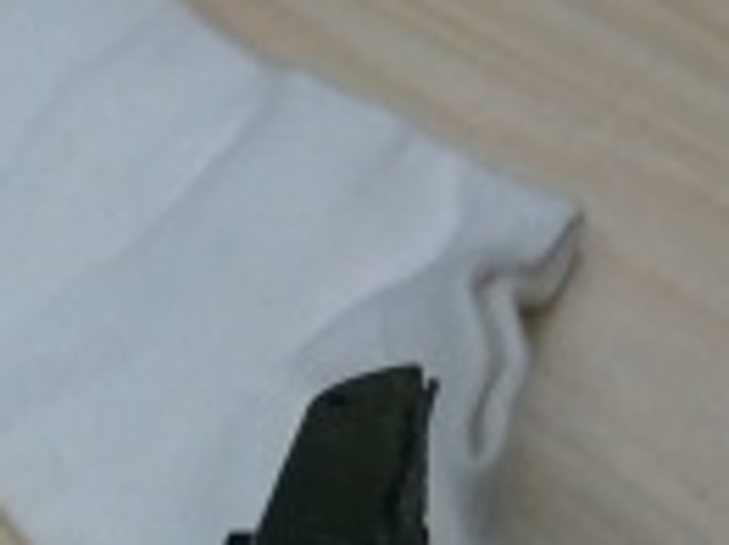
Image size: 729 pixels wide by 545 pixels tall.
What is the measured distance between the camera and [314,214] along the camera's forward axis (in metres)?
0.192

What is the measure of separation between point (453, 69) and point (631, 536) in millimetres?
85

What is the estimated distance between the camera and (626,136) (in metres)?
0.193

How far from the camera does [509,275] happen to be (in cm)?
18.2

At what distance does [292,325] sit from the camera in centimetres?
18.2

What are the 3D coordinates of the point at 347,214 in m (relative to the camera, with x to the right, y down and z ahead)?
(-0.002, -0.009, 0.191)

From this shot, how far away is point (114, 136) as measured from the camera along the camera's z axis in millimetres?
204

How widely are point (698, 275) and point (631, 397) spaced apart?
2.3 cm

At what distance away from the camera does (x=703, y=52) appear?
20.0 centimetres

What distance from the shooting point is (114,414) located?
0.178m

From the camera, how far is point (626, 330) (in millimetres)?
175

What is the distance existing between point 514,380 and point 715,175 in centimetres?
4.8

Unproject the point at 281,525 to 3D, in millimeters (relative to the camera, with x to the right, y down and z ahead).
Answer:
(-5, 16, 78)

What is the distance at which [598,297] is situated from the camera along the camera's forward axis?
0.179 metres

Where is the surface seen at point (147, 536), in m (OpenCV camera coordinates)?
(-0.029, 0.037, 0.168)

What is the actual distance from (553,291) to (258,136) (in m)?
0.055
